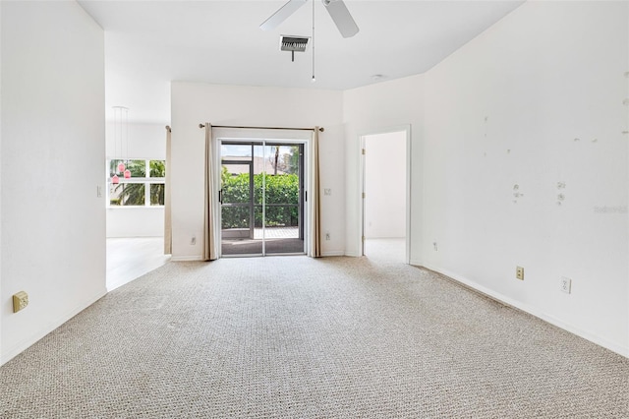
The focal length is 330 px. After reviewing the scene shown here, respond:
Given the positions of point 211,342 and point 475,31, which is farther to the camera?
point 475,31

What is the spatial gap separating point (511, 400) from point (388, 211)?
6442mm

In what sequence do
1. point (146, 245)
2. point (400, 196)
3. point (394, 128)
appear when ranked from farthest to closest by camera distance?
point (400, 196)
point (146, 245)
point (394, 128)

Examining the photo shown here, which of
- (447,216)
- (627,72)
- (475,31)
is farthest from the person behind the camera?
(447,216)

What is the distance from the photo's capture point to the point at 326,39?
3713 mm

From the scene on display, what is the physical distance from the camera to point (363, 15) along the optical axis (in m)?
3.19

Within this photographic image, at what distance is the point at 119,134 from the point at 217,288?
617 cm

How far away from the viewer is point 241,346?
7.58 ft

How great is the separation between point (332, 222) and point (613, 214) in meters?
3.82

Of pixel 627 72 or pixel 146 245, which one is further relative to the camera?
pixel 146 245

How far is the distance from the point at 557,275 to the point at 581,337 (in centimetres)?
48

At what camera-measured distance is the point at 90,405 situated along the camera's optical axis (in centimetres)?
166

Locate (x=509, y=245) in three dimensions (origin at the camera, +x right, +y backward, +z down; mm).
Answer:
(1886, -3166, 347)

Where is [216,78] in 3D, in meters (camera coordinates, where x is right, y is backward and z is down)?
(-1.49, -4.98, -2.00)

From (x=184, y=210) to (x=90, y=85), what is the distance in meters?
2.39

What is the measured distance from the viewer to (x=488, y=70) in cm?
343

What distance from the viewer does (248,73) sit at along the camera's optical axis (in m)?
4.78

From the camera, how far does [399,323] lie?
2.72 m

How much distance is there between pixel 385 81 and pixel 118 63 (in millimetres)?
3815

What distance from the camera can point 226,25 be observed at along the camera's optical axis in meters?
3.39

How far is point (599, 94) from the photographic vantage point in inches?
91.7

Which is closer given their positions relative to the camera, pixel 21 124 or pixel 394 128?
pixel 21 124

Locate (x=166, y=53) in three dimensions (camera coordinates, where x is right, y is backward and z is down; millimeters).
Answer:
(-1846, -4086, -1944)
